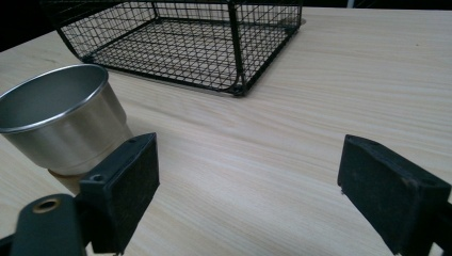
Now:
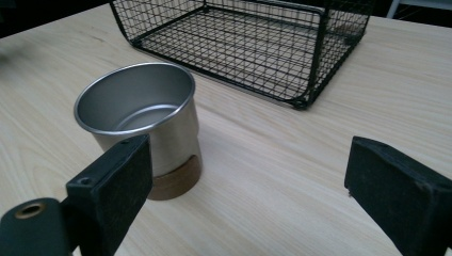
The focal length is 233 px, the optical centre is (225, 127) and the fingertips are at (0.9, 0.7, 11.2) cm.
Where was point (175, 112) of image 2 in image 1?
[86, 100]
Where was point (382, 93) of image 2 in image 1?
[316, 72]
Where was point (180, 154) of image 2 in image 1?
[106, 145]
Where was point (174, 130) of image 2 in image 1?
[92, 120]
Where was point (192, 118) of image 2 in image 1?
[109, 107]
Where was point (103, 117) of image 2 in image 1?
[22, 119]
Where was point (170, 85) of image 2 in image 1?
[90, 85]
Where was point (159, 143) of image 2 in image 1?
[79, 133]
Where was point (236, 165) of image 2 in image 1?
[175, 156]
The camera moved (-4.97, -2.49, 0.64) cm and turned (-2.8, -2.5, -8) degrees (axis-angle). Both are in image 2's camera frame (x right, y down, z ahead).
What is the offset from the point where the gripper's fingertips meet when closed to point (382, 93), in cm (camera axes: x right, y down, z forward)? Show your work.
Match in image 1: (316, 72)
Lens distortion: small
Without the rotation = (316, 72) rotated by (2.8, 2.5, 8) degrees = (337, 73)
Disparity in x = 337 - 382 = -45 px
Pixels from centre = 337 - 225 = 112 px
Depth = (focal length * move right - pixels from centre * move ahead) / disparity = (233 * (-4.97) - 112 * 0.64) / (-45) = (-1158.01 - 71.68) / (-45) = -1229.69 / (-45) = 27.3 cm
Right of the camera: about 18.6 cm
Down from the camera: about -4.1 cm
From the fingertips = (right, down, depth) - fingertips = (18.6, -4.1, 27.3) - (0.9, 0.7, 11.2) = (17.7, -4.8, 16.1) cm
Would the fingertips close on that exact spot? no
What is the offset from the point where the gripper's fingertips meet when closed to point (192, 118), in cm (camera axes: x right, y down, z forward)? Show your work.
Match in image 1: (109, 107)
Lens distortion: small
Without the rotation = (109, 107) rotated by (2.8, 2.5, 8) degrees = (125, 81)
Disparity in x = 125 - 192 = -67 px
Pixels from centre = 125 - 225 = -100 px
Depth = (focal length * move right - pixels from centre * move ahead) / disparity = (233 * (-4.97) - (-100) * 0.64) / (-67) = (-1158.01 - (-64)) / (-67) = -1094.01 / (-67) = 16.3 cm
Right of the camera = (x - centre x) * depth / focal length = (192 - 225) * 16.3 / 233 = -2.3 cm
Down from the camera = (y - centre y) * depth / focal length = (118 - 127) * 16.3 / 233 = -0.6 cm
From the fingertips = (right, down, depth) - fingertips = (-2.3, -0.6, 16.3) - (0.9, 0.7, 11.2) = (-3.2, -1.3, 5.1) cm
Would the fingertips close on that exact spot? no
